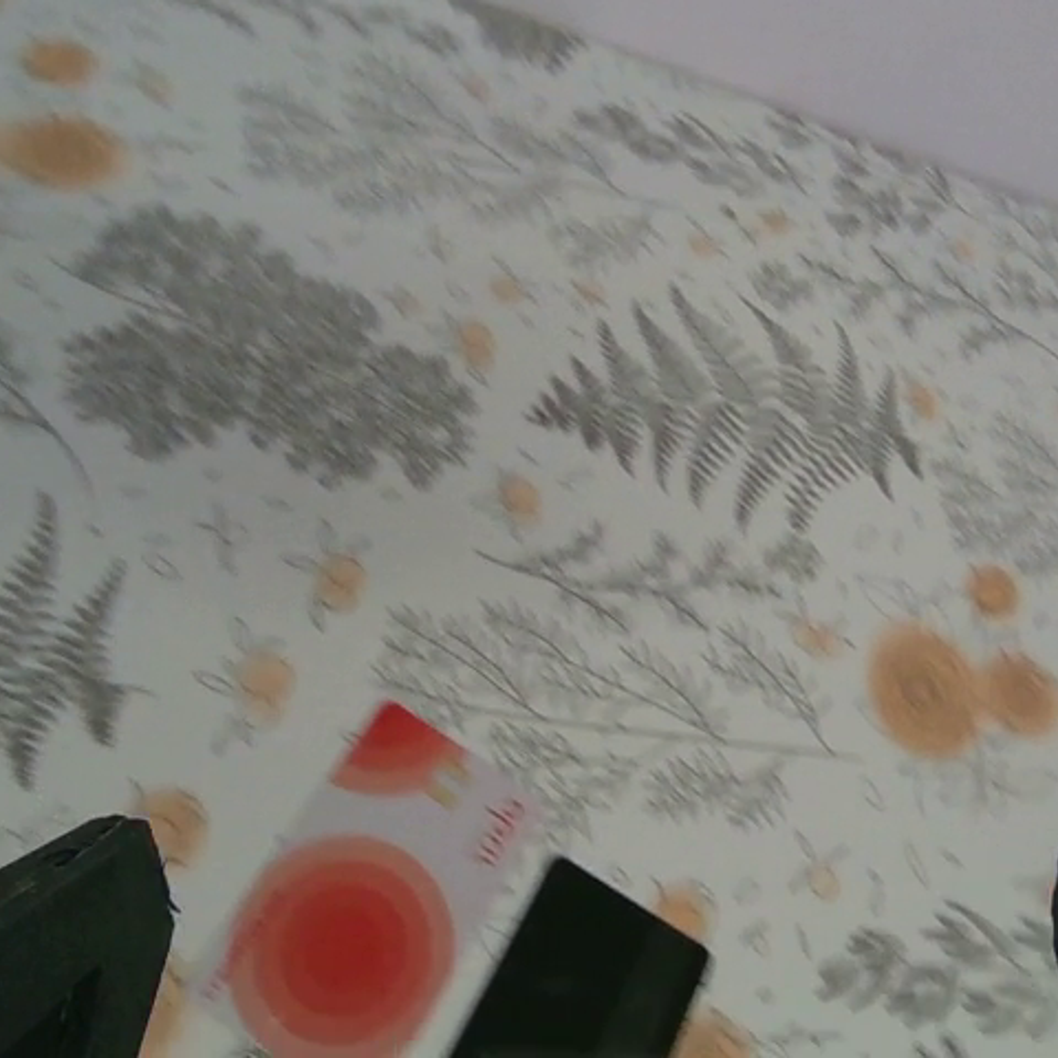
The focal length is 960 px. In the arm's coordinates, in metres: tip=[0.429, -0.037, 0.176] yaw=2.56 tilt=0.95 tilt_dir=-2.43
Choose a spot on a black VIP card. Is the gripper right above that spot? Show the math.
Black VIP card: at (594, 981)
Going straight down, the gripper lands at: (377, 947)
Offset right in the image ≈ 0.058 m
Offset up in the image ≈ -0.008 m
Image right, in the arm's axes = (cos(yaw), sin(yaw)) = (cos(2.56), sin(2.56)) = (-0.836, 0.549)
Image up, in the arm's axes = (-sin(yaw), cos(yaw)) = (-0.549, -0.836)
Move = offset right × image right + offset up × image up = 0.058 × (-0.836, 0.549) + (-0.008) × (-0.549, -0.836) = (-0.044, 0.039) m
Target = tip + move = (0.429, -0.037) + (-0.044, 0.039) = (0.385, 0.002) m
Distance to move = √((-0.044)² + 0.039²) = 0.059 m
Lined up (within 0.02 m)? 0.059 ≥ 0.02, so no
